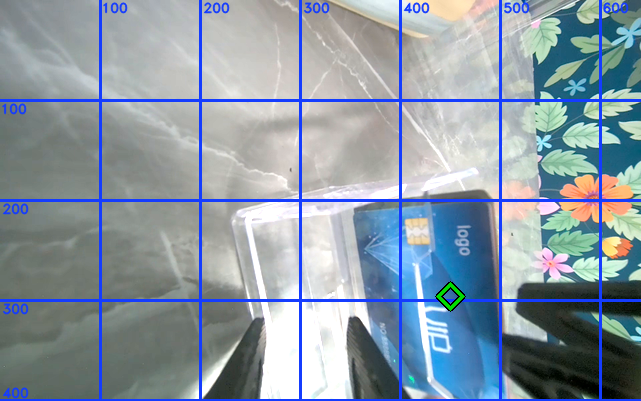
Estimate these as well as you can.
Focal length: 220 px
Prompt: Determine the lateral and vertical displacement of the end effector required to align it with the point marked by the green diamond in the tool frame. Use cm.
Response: right 6.0, up 1.3

